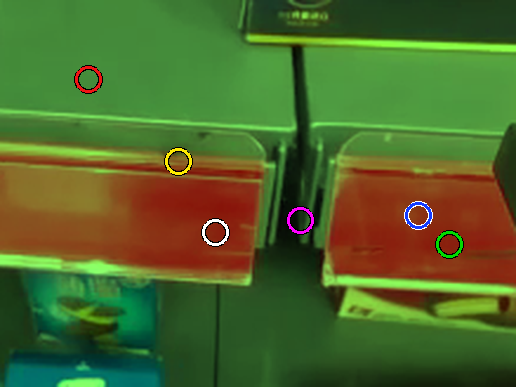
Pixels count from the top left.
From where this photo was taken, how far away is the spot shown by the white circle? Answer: 22.5 cm.
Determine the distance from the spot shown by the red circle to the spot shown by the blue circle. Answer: 10.4 cm.
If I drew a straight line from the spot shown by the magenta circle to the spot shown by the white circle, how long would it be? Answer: 2.9 cm.
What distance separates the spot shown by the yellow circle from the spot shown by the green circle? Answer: 8.1 cm.
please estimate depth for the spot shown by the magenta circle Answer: 24.0 cm.
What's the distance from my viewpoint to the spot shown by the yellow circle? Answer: 21.6 cm.
